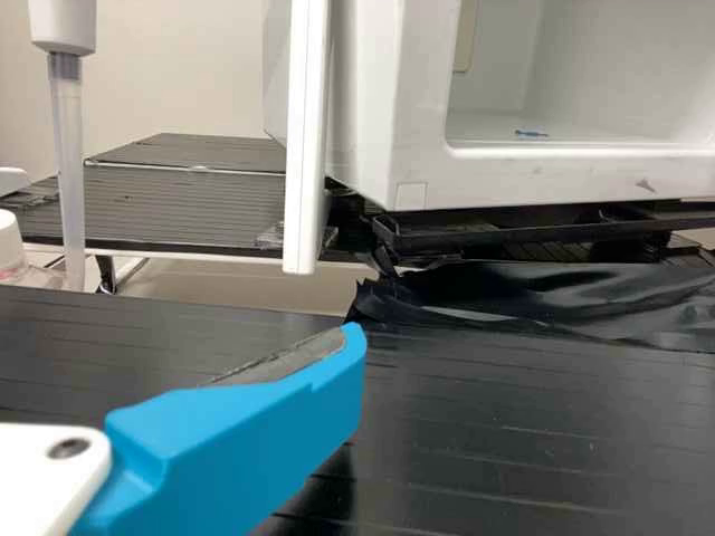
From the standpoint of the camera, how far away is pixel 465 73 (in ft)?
1.962

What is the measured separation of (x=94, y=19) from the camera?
289 mm

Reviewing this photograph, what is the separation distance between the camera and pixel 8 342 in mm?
250

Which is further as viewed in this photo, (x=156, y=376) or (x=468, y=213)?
(x=468, y=213)

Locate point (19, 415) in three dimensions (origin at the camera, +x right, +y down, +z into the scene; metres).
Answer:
(-0.135, 0.059, 0.202)

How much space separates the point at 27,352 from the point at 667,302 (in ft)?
1.308

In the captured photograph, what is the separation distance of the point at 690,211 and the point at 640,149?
0.295ft

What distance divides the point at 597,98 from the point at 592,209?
180mm

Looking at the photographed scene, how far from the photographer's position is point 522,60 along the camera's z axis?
593 mm

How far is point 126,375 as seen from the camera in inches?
9.07

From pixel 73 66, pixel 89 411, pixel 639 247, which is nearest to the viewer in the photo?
pixel 89 411

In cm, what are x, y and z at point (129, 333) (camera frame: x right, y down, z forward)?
(-11.8, 3.4, 26.3)

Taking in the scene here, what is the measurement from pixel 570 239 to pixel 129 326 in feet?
1.006

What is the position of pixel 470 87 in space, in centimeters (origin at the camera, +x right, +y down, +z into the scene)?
(13.6, -21.5, 60.6)

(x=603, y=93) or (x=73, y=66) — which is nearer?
(x=73, y=66)

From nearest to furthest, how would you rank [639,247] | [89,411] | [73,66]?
[89,411] < [73,66] < [639,247]

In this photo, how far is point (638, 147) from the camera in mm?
370

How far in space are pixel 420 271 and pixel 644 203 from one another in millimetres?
191

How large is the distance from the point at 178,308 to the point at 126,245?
157 mm

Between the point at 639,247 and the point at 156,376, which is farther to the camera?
the point at 639,247

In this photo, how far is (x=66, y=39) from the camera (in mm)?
276

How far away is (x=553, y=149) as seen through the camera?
0.335m

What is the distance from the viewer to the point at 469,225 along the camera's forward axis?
13.94 inches
